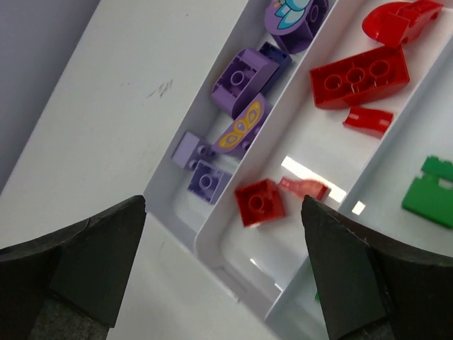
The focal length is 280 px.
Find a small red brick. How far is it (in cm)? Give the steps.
Position in the image: (260, 203)
Opposite edges: (239, 208), (281, 196)
Span in pixels = √((281 − 239)² + (208 − 196)²) = 44 px
True span ≈ 3.6 cm
Distance = focal length × true span / span in pixels = 280 × 3.6 / 44 = 22.9 cm
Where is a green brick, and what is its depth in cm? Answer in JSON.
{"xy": [428, 195], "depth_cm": 16.2}
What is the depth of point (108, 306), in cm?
10.9
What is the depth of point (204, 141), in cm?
26.3
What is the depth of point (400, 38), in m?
0.19
